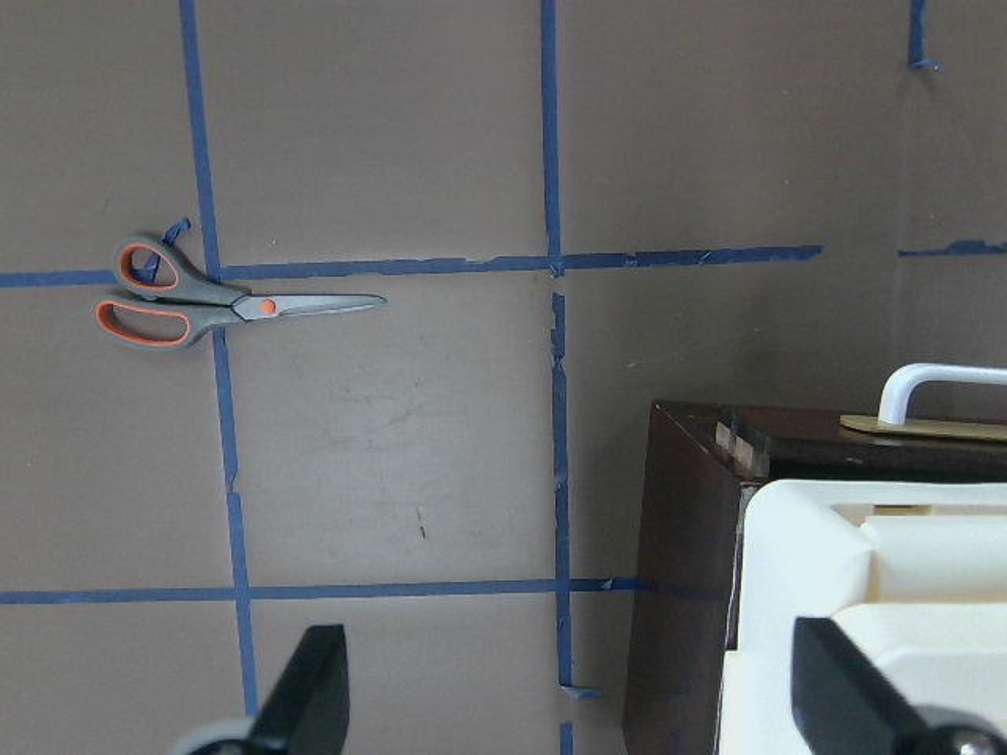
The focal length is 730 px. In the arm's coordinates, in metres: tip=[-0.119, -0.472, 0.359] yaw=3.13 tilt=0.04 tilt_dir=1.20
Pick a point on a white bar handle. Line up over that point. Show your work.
White bar handle: at (900, 386)
Going straight down, the gripper lands at: (533, 385)
Offset right in the image ≈ 0.177 m
Offset up in the image ≈ 0.022 m
Image right, in the arm's axes = (cos(yaw), sin(yaw)) = (cos(3.13), sin(3.13)) = (-1.000, 0.012)
Image up, in the arm's axes = (-sin(yaw), cos(yaw)) = (-0.012, -1.000)
Move = offset right · image right + offset up · image up = 0.177 · (-1.000, 0.012) + 0.022 · (-0.012, -1.000) = (-0.177, -0.020) m
Goal = tip + move = (-0.119, -0.472) + (-0.177, -0.020) = (-0.296, -0.492) m
Distance to move = √((-0.177)² + (-0.020)²) = 0.178 m
Already lined up (within 0.02 m)? 0.178 ≥ 0.02, so no
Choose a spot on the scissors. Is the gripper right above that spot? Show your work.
Scissors: at (180, 307)
Going straight down, the gripper lands at: (533, 385)
Offset right in the image ≈ -0.248 m
Offset up in the image ≈ 0.059 m
Image right, in the arm's axes = (cos(yaw), sin(yaw)) = (cos(3.13), sin(3.13)) = (-1.000, 0.012)
Image up, in the arm's axes = (-sin(yaw), cos(yaw)) = (-0.012, -1.000)
Move = offset right · image right + offset up · image up = -0.248 · (-1.000, 0.012) + 0.059 · (-0.012, -1.000) = (0.247, -0.062) m
Goal = tip + move = (-0.119, -0.472) + (0.247, -0.062) = (0.128, -0.534) m
Distance to move = √(0.247² + (-0.062)²) = 0.255 m
Lined up (within 0.02 m)? 0.255 ≥ 0.02, so no
